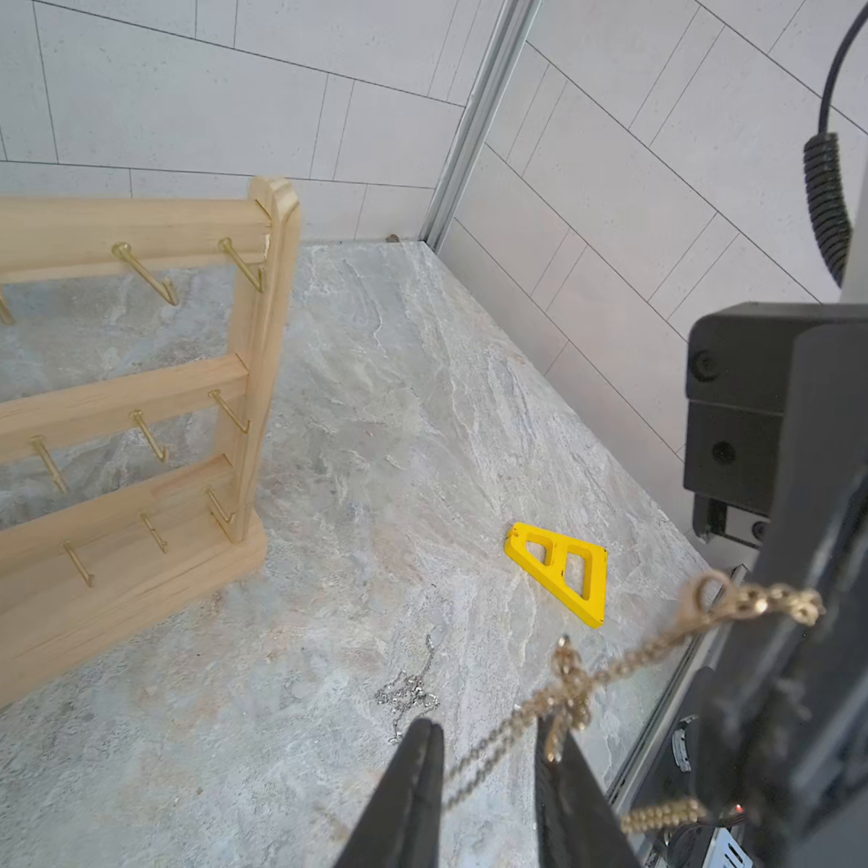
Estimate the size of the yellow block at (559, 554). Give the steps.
Real size ≈ 11.3 cm
Edge pixels: (524, 524), (605, 595)
Apparent size = √((605 - 524)² + (595 - 524)²) = 108 px
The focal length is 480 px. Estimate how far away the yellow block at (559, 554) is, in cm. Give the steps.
Depth = focal length × real size / apparent size = 480 × 11.3 / 108 = 50.2 cm
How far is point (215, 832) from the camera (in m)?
0.295
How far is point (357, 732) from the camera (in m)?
0.360
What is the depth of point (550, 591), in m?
0.517
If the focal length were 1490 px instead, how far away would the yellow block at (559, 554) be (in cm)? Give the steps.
Depth = focal length × real size / apparent size = 1490 × 11.3 / 108 = 155.9 cm
